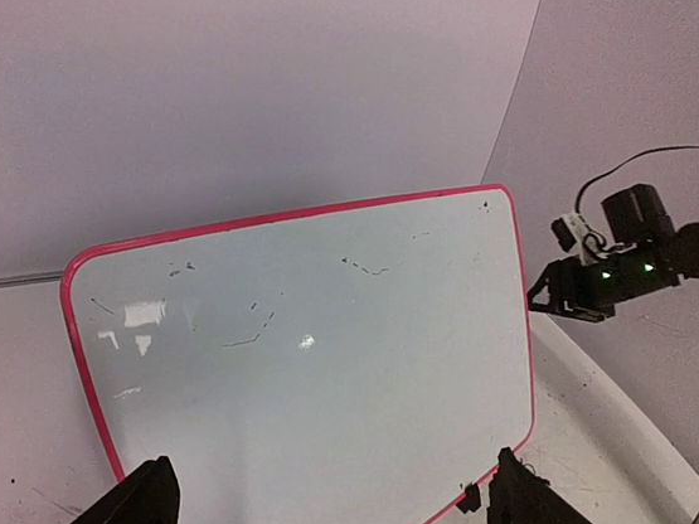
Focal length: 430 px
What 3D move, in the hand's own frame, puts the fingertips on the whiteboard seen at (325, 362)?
0.8 centimeters to the left, 9.2 centimeters down, 16.6 centimeters forward

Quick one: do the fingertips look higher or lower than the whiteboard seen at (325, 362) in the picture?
lower

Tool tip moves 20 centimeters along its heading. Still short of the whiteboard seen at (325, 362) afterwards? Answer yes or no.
no

